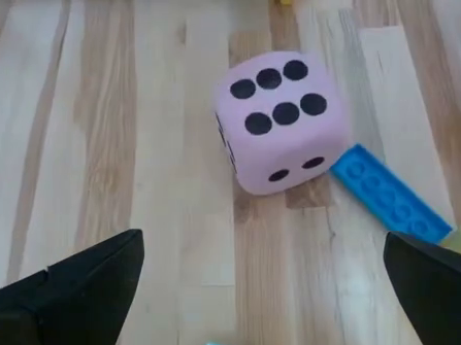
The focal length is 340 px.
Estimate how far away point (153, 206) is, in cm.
28.6
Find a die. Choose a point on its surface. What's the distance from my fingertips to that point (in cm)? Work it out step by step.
Where the fingertips would meet: pixel (268, 244), depth ≈ 10.9 cm
Die: pixel (281, 119), depth ≈ 21.7 cm
Ahead = object depth − fingertip depth = 21.7 − 10.9 = 10.8 cm
Right of the fingertips ≈ 1.8 cm
Down from the fingertips ≈ -6.2 cm
Total distance = √(ahead² + right² + down²) = √(10.8² + 1.8² + (-6.2)²) = 12.6 cm
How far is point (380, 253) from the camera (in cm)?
25.8
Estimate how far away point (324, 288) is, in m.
0.252
